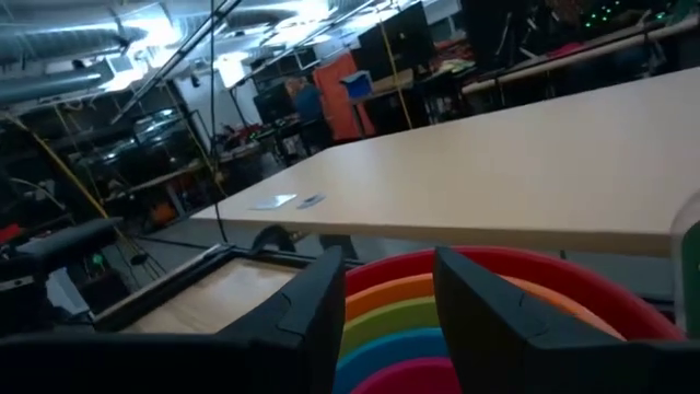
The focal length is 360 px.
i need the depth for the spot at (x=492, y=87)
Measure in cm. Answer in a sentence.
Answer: The distance from the camera to the spot at (x=492, y=87) is 234.6 cm.
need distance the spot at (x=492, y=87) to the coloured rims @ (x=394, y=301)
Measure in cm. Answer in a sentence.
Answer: Measured point to point, the spot at (x=492, y=87) and the coloured rims @ (x=394, y=301) are 240.8 cm apart.
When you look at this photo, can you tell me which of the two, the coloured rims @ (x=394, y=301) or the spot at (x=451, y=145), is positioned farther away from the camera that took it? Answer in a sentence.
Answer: Ranking the coloured rims @ (x=394, y=301) and the spot at (x=451, y=145) by depth, the farther comes out as the spot at (x=451, y=145).
